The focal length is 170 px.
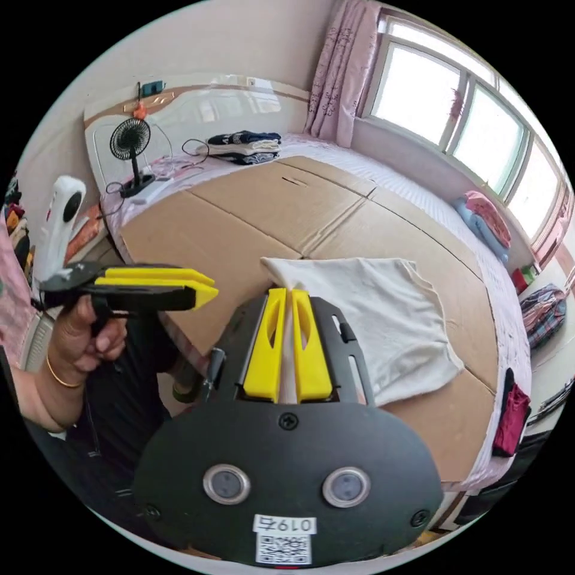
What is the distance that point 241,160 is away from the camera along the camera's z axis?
0.364 metres
